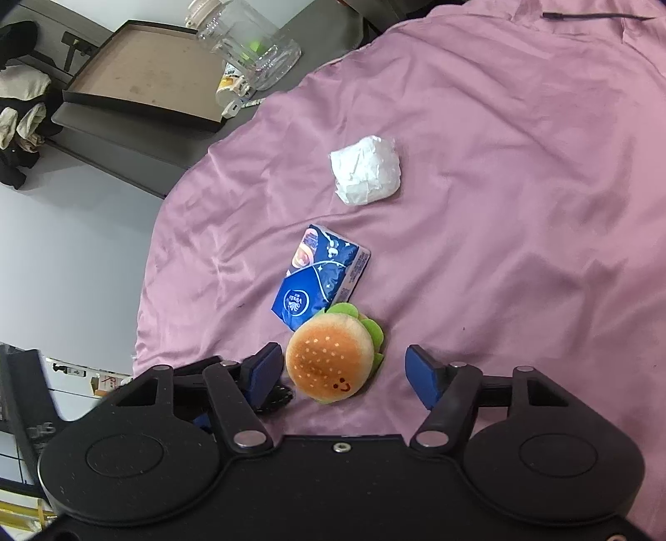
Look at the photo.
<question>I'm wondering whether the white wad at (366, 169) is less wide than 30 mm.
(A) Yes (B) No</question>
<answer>(B)</answer>
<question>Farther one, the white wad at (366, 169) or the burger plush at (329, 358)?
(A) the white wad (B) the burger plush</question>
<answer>(A)</answer>
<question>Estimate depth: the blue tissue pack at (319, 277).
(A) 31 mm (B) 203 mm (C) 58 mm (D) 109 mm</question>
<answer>(B)</answer>
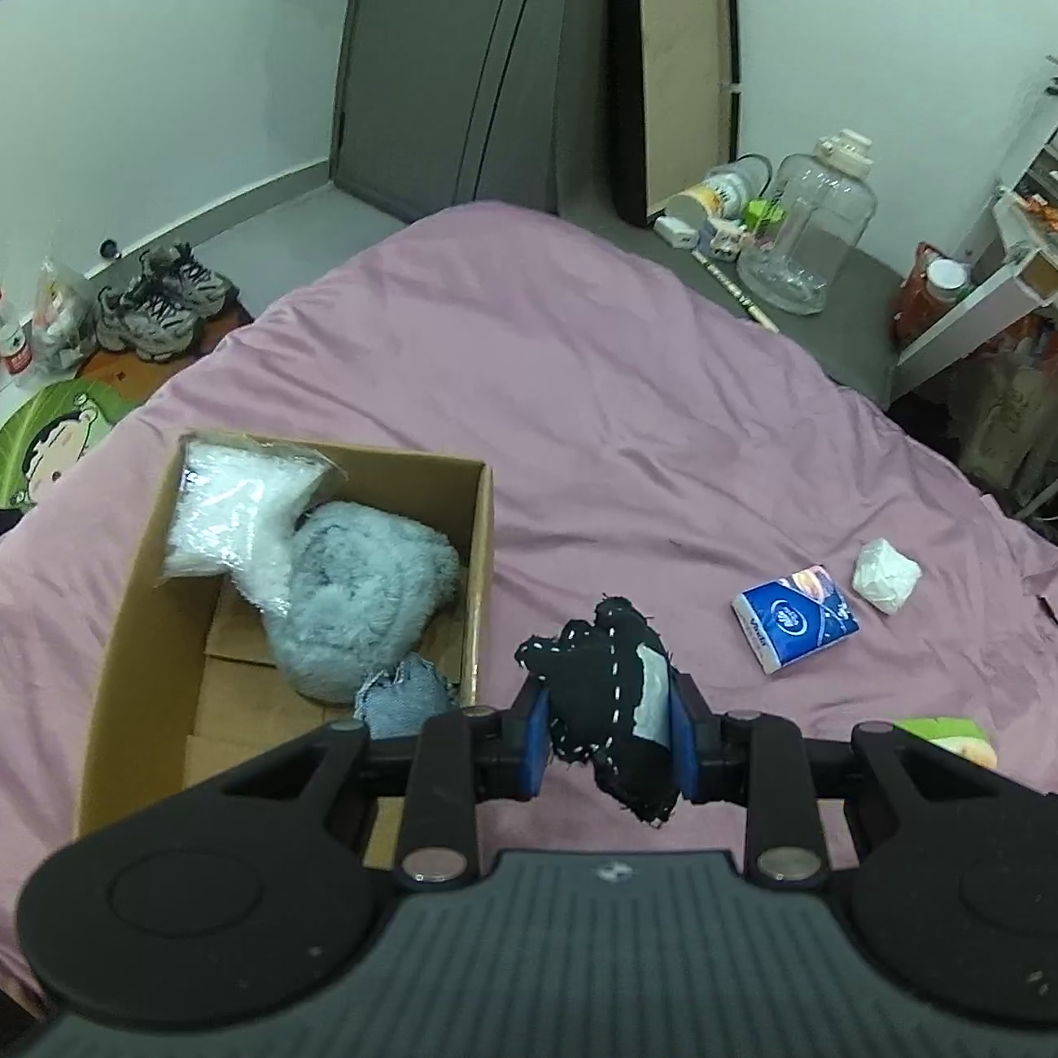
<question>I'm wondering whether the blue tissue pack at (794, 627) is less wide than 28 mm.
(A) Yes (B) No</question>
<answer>(B)</answer>
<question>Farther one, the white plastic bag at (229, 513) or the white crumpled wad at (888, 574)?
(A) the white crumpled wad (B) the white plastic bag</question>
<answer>(A)</answer>
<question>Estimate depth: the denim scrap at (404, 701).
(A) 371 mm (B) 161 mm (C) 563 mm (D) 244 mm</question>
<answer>(D)</answer>
